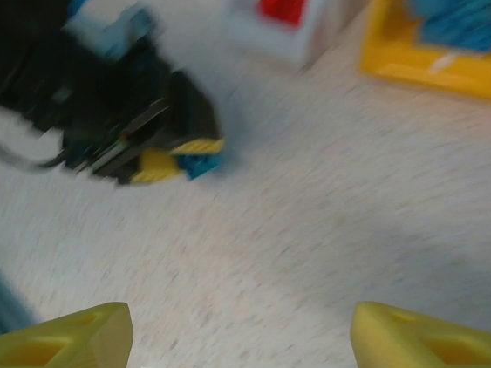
the orange-yellow container at column 394, row 56 from gripper fingertips ... 11 inches
